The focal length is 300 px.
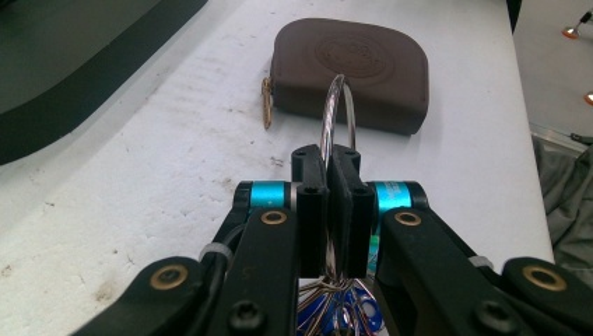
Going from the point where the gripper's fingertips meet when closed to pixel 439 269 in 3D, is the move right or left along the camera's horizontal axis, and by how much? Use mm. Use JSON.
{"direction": "right", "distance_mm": 18}

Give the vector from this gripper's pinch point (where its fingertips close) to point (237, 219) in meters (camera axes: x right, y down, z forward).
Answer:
(-0.026, 0.006, -0.031)

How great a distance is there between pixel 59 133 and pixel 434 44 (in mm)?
297

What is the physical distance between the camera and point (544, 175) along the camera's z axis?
1.048 ft

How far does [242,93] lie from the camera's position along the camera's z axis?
0.21 meters

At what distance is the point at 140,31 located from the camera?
20.9cm

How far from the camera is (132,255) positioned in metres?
0.15

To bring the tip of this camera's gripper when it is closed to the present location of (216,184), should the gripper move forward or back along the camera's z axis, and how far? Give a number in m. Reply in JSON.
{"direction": "forward", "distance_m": 0.059}

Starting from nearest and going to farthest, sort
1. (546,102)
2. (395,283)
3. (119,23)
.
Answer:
(395,283) → (119,23) → (546,102)

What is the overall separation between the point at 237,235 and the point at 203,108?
0.482 feet

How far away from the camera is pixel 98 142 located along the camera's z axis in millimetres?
181

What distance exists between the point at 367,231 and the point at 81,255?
139mm

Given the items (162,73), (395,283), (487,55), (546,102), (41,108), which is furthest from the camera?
(546,102)

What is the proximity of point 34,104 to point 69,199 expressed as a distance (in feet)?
0.17

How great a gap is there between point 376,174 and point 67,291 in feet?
0.55

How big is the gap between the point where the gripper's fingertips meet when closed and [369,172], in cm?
8.1

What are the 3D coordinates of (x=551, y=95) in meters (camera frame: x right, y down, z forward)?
(1.143, -0.323, 1.349)

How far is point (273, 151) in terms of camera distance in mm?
189

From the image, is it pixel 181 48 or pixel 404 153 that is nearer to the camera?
pixel 404 153

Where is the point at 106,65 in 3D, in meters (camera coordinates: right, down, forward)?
(-0.120, -0.065, 0.191)

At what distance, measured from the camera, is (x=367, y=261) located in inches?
3.34

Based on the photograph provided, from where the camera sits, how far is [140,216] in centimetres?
15.8

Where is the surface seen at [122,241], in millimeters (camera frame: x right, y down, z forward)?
(-86, 36, 149)

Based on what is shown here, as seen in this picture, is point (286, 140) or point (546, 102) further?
point (546, 102)

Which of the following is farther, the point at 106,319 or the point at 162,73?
the point at 162,73

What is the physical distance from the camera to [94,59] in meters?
0.18
